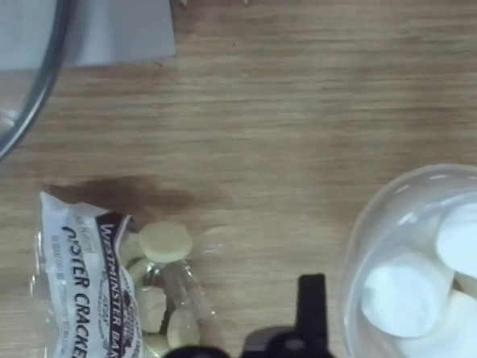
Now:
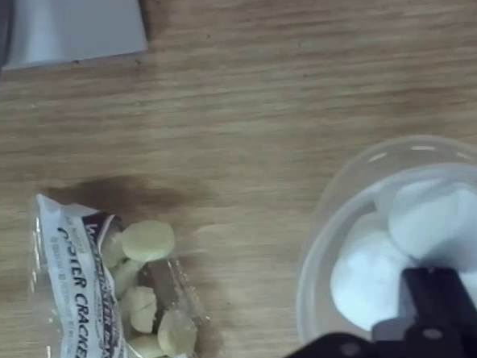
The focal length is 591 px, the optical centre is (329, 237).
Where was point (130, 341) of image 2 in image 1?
[145, 341]
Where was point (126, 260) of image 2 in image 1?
[137, 261]
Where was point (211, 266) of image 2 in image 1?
[217, 267]
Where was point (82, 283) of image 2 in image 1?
[84, 283]
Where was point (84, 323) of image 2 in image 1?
[83, 323]
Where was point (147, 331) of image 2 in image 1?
[154, 331]
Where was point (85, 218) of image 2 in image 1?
[99, 218]
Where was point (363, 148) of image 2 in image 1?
[375, 159]
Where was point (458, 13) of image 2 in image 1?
[470, 42]
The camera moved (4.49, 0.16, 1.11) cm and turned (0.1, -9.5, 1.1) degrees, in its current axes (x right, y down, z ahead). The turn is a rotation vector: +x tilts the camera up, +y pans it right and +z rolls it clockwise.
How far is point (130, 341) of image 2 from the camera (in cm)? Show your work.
In image 1: (145, 341)
Lens distortion: small
Without the rotation = (145, 341) rotated by (-0.1, 9.5, -1.1) degrees = (250, 341)
Disparity in x = 250 − 130 = 120 px
Pixels from centre = 250 − 329 = -79 px
Depth = (focal length × move right − pixels from centre × move ahead) ÷ disparity = (591 × 4.49 − (-79) × 1.11) ÷ 120 = (2653.59 − (-87.69)) ÷ 120 = 2741.28 ÷ 120 = 22.8 cm
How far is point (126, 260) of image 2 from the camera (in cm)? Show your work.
In image 1: (137, 261)
Lens distortion: small
Without the rotation = (137, 261) rotated by (-0.1, 9.5, -1.1) degrees = (241, 264)
Disparity in x = 241 − 126 = 115 px
Pixels from centre = 241 − 329 = -88 px
Depth = (focal length × move right − pixels from centre × move ahead) ÷ disparity = (591 × 4.49 − (-88) × 1.11) ÷ 115 = (2653.59 − (-97.68)) ÷ 115 = 2751.27 ÷ 115 = 23.9 cm
